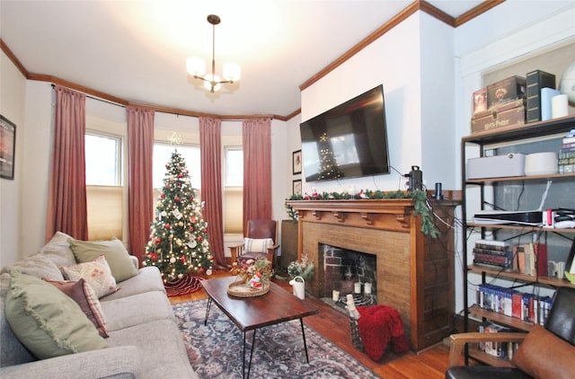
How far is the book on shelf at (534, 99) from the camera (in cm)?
190.5
